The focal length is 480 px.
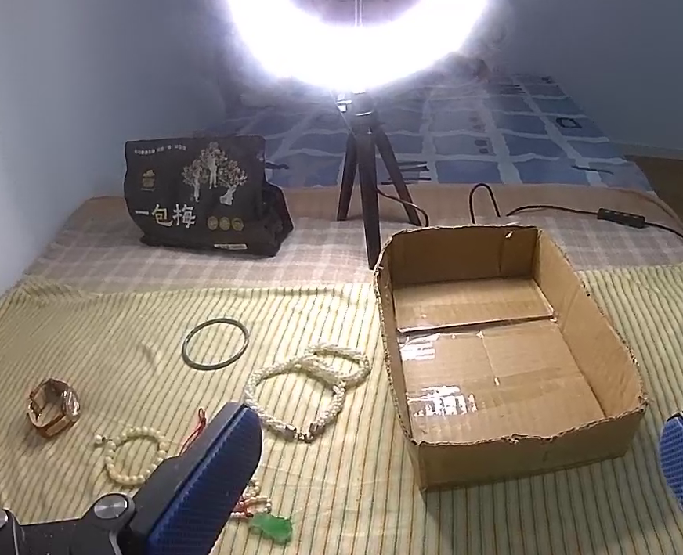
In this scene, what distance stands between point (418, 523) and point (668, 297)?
1.192ft

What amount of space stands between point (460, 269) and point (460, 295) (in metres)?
0.032

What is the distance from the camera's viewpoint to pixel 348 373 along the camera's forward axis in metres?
0.426

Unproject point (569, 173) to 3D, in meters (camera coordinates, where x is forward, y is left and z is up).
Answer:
(0.767, -0.394, 0.186)

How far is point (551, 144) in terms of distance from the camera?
0.910 metres

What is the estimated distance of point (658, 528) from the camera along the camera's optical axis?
9.63 inches

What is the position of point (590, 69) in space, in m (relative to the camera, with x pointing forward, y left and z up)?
(1.510, -0.898, 0.793)

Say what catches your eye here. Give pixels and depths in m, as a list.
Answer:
- open cardboard box (500,349): 0.415 m

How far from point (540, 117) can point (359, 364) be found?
925mm

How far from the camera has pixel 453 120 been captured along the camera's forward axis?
3.506ft

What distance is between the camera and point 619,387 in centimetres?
31.3

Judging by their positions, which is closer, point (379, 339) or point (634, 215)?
point (379, 339)

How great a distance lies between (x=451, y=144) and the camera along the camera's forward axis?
93.2cm

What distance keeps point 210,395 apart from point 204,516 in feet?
1.166

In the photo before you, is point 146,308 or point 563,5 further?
point 563,5

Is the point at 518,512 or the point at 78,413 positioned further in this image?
the point at 78,413

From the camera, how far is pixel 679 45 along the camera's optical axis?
1.353 m

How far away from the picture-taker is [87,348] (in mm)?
485
